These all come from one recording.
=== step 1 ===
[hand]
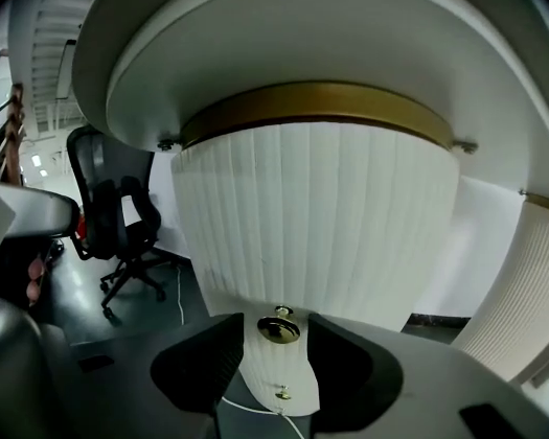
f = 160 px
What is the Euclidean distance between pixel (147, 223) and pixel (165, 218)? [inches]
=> Roughly 11 inches in a straight line.
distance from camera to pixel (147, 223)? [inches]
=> It's roughly 32 inches from the lens.
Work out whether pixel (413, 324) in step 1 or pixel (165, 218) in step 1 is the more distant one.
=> It's pixel (165, 218) in step 1.
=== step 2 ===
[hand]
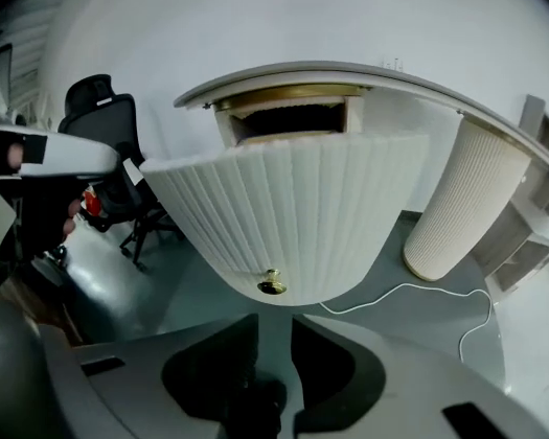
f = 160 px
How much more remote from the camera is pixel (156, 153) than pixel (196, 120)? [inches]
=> 9 inches behind.
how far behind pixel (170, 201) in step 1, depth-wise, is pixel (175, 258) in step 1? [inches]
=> Around 7 inches deeper.
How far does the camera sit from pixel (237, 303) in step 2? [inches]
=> Its depth is about 28 inches.
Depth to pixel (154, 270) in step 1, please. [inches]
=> Maybe 43 inches.
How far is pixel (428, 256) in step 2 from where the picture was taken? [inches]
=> About 21 inches from the camera.
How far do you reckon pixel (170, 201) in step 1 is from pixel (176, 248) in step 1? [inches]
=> Just about 15 inches.
